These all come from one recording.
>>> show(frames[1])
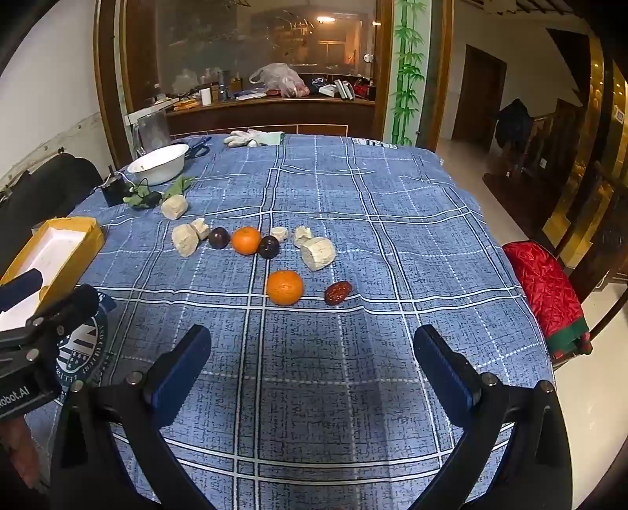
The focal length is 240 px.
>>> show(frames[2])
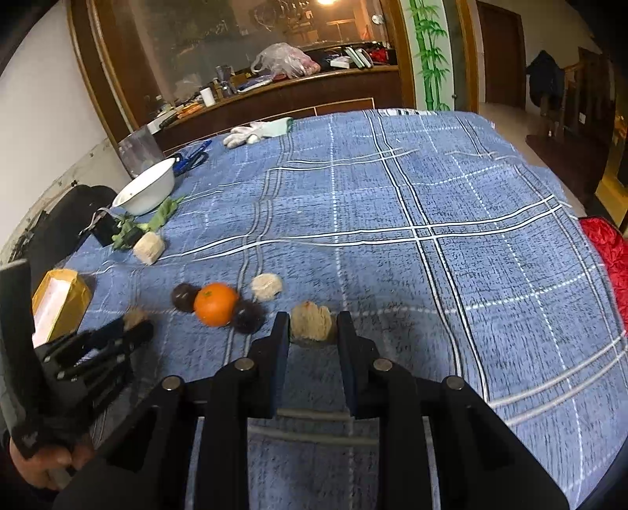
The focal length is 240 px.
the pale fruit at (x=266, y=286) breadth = 1.0 inches
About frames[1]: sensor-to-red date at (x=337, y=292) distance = 9.0 inches
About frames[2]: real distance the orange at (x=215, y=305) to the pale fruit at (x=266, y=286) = 1.6 inches
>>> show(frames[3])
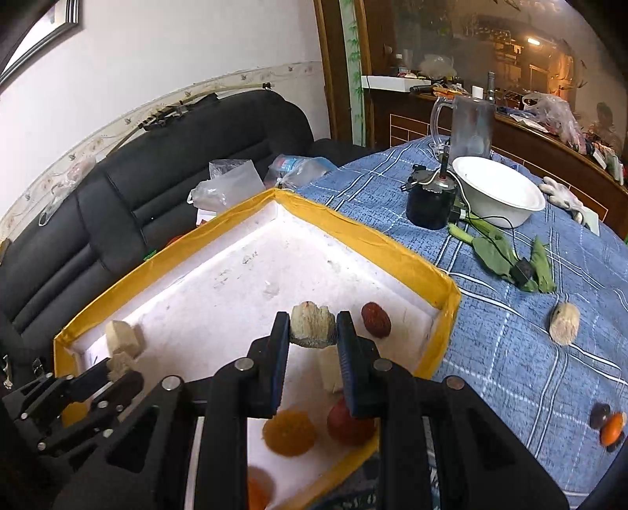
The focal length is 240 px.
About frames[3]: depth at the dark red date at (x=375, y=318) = 6.9 inches
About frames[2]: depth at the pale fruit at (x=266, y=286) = 7.1 inches
